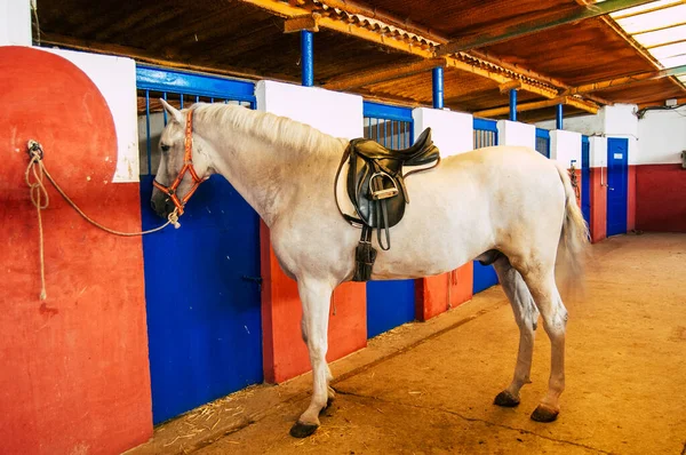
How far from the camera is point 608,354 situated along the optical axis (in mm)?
3496

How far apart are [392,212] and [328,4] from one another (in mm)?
2044

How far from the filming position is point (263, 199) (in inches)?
101

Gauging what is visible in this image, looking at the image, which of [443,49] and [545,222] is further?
[443,49]

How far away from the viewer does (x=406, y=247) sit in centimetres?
250

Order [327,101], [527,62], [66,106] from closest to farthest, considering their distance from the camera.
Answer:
[66,106] → [327,101] → [527,62]

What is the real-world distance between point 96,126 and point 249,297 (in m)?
1.46

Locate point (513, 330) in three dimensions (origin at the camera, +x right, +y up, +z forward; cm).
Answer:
(152, -92, 414)

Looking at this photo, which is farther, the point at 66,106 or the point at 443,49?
the point at 443,49

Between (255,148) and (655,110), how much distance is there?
11129 millimetres

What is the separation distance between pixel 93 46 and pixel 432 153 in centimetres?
365

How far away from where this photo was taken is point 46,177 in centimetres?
205

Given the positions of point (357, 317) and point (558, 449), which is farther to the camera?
point (357, 317)

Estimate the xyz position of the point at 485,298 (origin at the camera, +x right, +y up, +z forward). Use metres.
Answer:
(1.64, -0.82, 5.37)

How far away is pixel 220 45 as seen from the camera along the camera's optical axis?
4.73 meters

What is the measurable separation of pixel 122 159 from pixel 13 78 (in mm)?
545

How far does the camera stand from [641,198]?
10.8m

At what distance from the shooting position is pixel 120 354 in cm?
234

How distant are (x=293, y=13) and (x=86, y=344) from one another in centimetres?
261

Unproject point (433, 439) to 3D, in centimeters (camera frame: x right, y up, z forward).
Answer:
(47, -110, 241)

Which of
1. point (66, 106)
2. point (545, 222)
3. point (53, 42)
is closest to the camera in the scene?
point (66, 106)

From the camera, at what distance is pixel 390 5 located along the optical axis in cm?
400

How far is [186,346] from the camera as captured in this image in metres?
2.82
